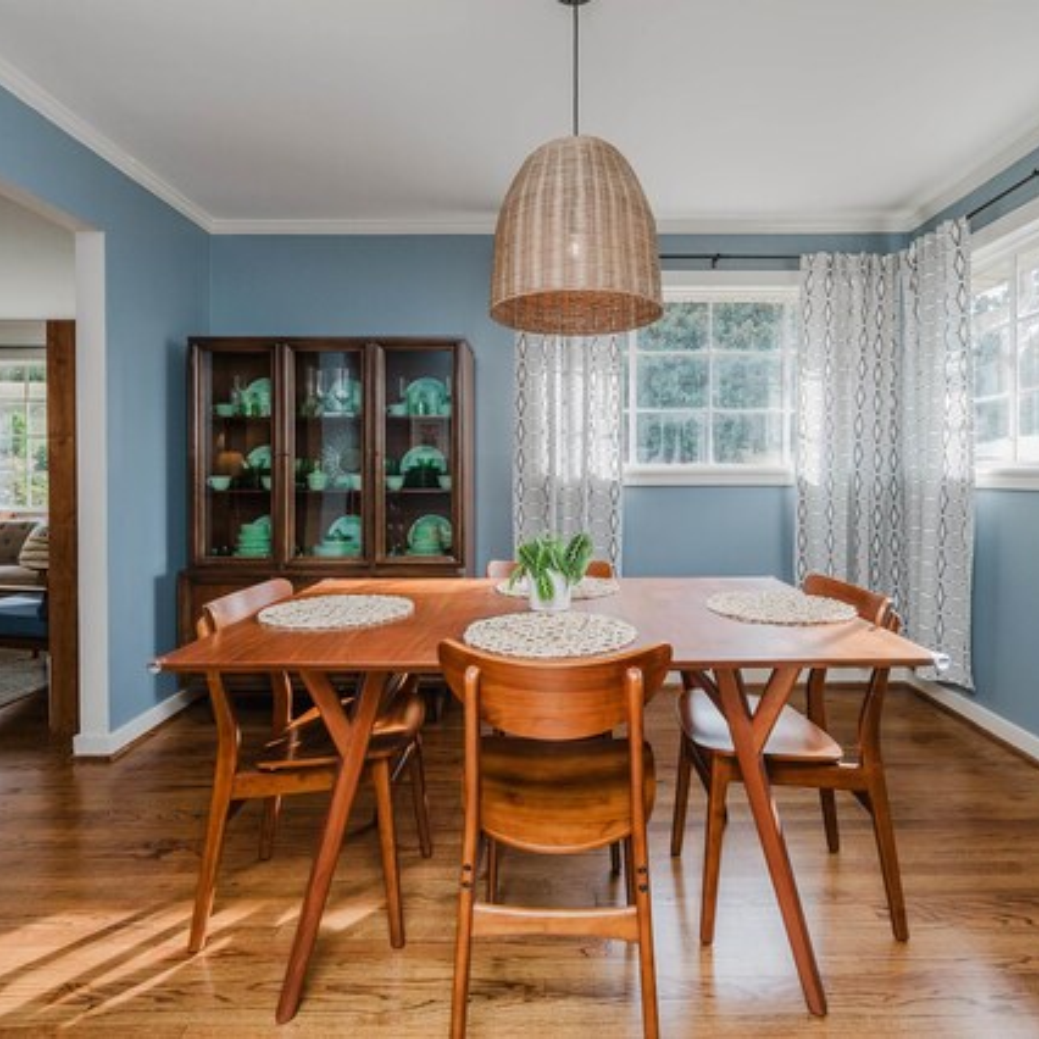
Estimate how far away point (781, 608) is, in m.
1.924
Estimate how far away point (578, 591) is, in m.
2.236
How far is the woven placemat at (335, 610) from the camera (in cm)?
186.9
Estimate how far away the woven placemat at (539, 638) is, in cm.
159.6
